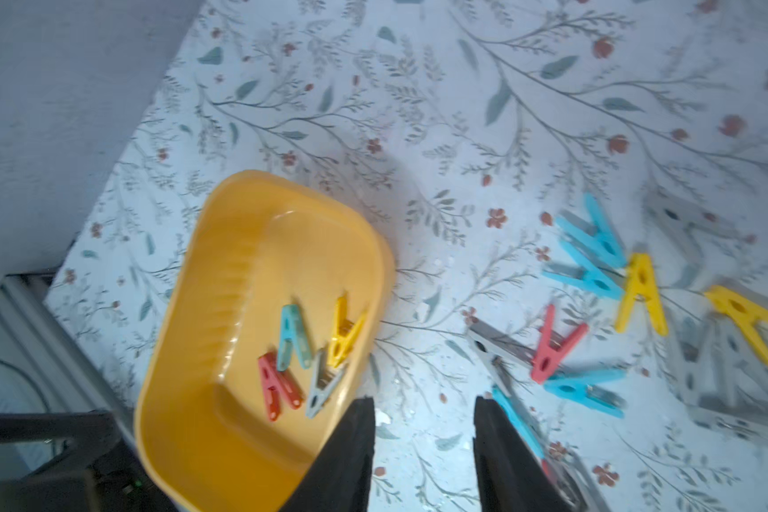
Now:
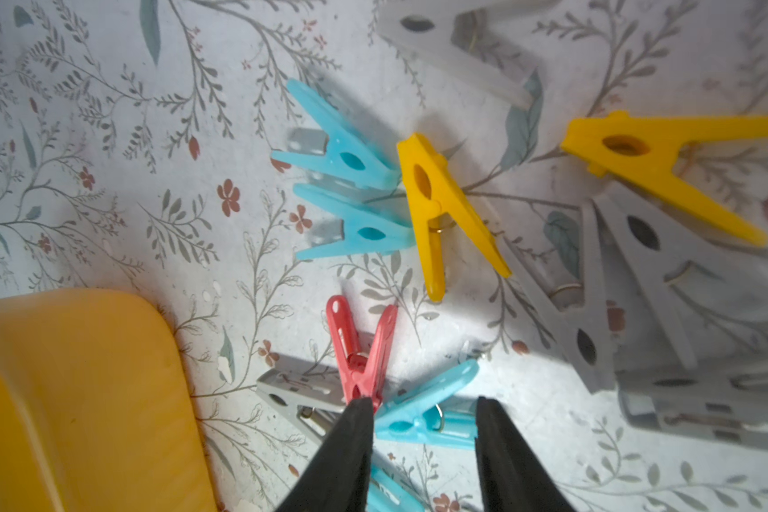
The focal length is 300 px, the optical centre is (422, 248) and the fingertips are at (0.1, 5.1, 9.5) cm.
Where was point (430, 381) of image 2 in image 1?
[584, 372]
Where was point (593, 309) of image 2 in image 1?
[701, 366]
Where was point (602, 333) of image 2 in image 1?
[701, 378]
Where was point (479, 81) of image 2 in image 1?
[683, 248]
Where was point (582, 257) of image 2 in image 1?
[703, 343]
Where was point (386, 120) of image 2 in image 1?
[621, 235]
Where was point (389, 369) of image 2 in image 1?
[564, 357]
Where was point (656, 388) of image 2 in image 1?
[714, 411]
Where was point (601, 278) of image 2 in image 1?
[708, 354]
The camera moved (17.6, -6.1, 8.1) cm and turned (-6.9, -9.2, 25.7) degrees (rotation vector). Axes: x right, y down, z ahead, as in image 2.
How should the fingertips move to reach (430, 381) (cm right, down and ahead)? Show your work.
In image 1: (584, 372)
Lens distortion: small
With the camera's turn undone = (584, 372) rotated by (6.9, 9.2, -25.7) degrees = (681, 245)
Disparity in x = 681 − 430 = 251 px
Pixels from centre = 681 − 422 = 259 px
Depth = (focal length × move right − pixels from centre × move ahead) / disparity = (300 × 17.6 − 259 × 8.1) / 251 = (5280 − 2097.9) / 251 = 3182.1 / 251 = 12.7 cm
Right of the camera ≈ 0.3 cm
Down from the camera ≈ 5.3 cm
From the fingertips = (right, down, depth) − fingertips = (0.3, 5.3, 12.7) − (0.1, 5.1, 9.5) = (0.2, 0.2, 3.2) cm
Between the fingers? no
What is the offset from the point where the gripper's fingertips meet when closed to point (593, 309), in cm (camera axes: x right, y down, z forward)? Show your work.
In image 1: (701, 366)
Lens distortion: small
With the camera's turn undone = (701, 366) rotated by (6.9, 9.2, -25.7) degrees = (823, 180)
Disparity in x = 823 − 593 = 230 px
Pixels from centre = 823 − 422 = 401 px
Depth = (focal length × move right − pixels from centre × move ahead) / disparity = (300 × 17.6 − 401 × 8.1) / 230 = (5280 − 3248.1) / 230 = 2031.9 / 230 = 8.8 cm
Right of the camera = (x − centre x) × depth / focal length = (593 − 422) × 8.8 / 300 = 5.0 cm
Down from the camera = (y − centre y) × depth / focal length = (309 − 248) × 8.8 / 300 = 1.8 cm
From the fingertips = (right, down, depth) − fingertips = (5.0, 1.8, 8.8) − (0.1, 5.1, 9.5) = (4.9, -3.3, -0.7) cm
Between the fingers? no
